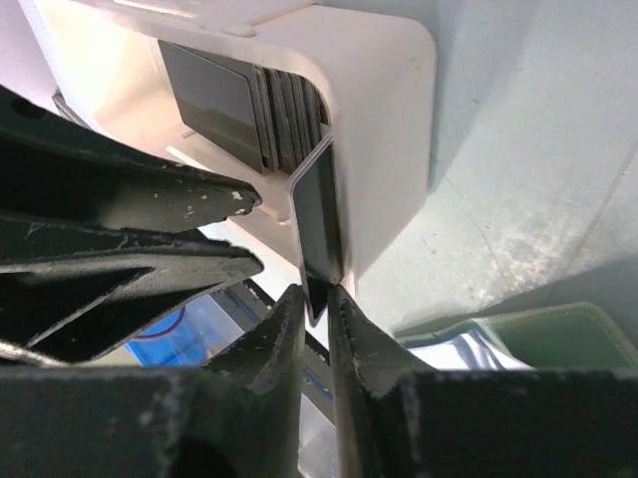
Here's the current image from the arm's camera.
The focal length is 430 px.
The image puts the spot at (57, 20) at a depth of twenty-seven centimetres.
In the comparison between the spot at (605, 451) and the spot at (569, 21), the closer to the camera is the spot at (605, 451).
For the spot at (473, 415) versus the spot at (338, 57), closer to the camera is the spot at (473, 415).
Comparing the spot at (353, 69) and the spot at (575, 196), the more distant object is the spot at (575, 196).
